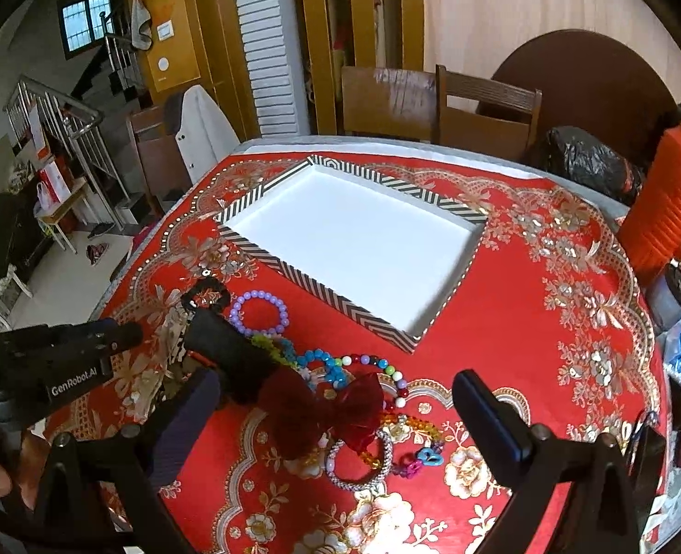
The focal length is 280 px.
What's the depth to the black pouch @ 236,352, in m? A rough figure will do. Just the number.
0.25
Pick the nearer of the black scrunchie @ 206,293 and the red bow @ 328,412.
red bow
The spot at 343,61 is how far from the camera, in m? A rough figure will do. Just the number.
0.92
Work out how far the spot at 479,307 is from the camera's viewpoint. Measure in m. A rough figure will do. Just the number.
0.30
Is the spot at 447,358 nearer to the camera than the spot at 124,268, or the other way round?
spot at 447,358
what depth is the spot at 364,526 at
Measure in m. A rough figure will do. Just the number.
0.17
